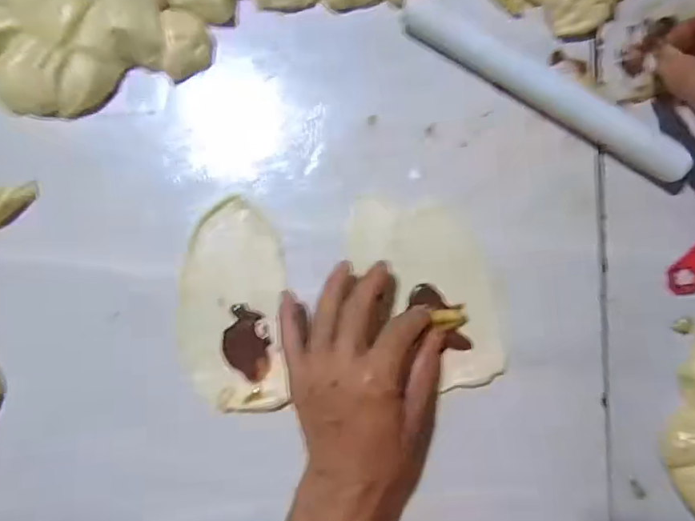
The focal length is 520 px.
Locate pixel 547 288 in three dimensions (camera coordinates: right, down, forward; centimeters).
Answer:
(15.3, 2.2, 39.6)

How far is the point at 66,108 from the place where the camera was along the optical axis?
1.304 ft

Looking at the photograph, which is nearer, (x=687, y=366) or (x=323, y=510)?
(x=323, y=510)

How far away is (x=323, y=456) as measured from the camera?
1.066 ft

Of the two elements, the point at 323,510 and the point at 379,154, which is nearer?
the point at 323,510

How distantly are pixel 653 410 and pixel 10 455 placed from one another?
489 mm

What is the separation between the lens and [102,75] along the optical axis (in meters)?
0.396

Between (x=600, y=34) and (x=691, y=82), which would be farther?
(x=600, y=34)

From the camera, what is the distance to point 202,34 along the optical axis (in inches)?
15.73

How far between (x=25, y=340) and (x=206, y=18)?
0.951 ft

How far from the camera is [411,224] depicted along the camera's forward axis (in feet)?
1.285

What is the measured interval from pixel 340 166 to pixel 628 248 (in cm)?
22.2

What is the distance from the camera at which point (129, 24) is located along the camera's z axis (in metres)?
0.382

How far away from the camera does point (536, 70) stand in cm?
39.2

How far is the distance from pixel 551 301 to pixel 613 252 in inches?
2.24

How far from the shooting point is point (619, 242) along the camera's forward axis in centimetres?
38.3

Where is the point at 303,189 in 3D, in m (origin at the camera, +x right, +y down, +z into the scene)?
(-0.034, -0.054, 0.391)

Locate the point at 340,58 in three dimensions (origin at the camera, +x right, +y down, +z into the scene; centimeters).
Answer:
(-0.5, -15.5, 39.7)

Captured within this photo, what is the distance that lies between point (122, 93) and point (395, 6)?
0.732 feet

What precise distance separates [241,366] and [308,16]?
274 mm

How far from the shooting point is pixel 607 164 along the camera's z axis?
0.386 meters
